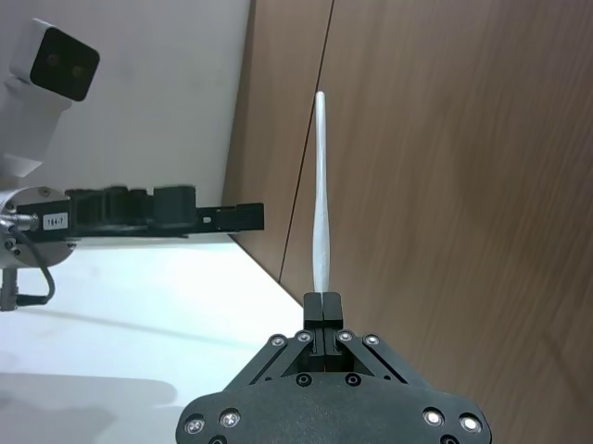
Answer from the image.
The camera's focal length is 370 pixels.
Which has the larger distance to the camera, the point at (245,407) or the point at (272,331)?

The point at (272,331).

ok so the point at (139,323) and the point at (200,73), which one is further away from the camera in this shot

The point at (200,73).

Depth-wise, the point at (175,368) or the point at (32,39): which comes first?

The point at (32,39).

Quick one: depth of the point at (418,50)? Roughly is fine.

42 centimetres.

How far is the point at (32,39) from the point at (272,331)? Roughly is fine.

43 centimetres.

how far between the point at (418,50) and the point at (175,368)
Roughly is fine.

47 centimetres.

